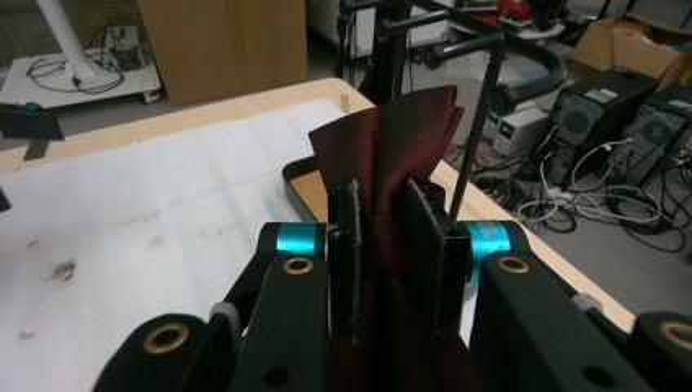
- range to the dark red cloth @ (392, 164): 12.2 cm
- range to the spot at (563, 139): 132.8 cm
- range to the spot at (46, 342): 25.1 cm
- range to the spot at (402, 201): 12.0 cm
- range to the spot at (203, 250): 31.6 cm
- range to the spot at (679, 141): 124.0 cm
